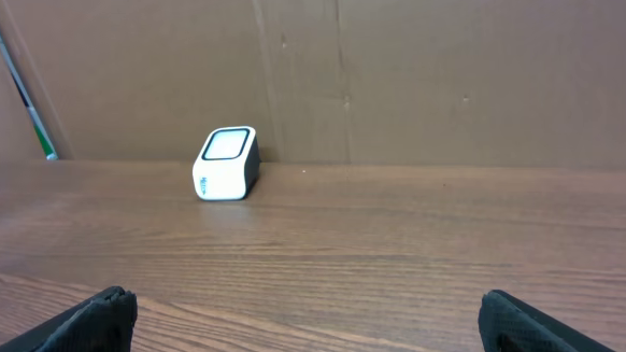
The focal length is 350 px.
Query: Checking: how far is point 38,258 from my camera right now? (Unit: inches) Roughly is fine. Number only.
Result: 19
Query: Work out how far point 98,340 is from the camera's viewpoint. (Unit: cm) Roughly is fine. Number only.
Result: 8
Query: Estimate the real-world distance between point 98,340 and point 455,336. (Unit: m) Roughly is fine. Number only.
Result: 0.29
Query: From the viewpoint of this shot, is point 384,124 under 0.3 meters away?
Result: No.
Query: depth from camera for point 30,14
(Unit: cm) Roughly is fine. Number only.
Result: 78
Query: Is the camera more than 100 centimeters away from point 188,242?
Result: No.
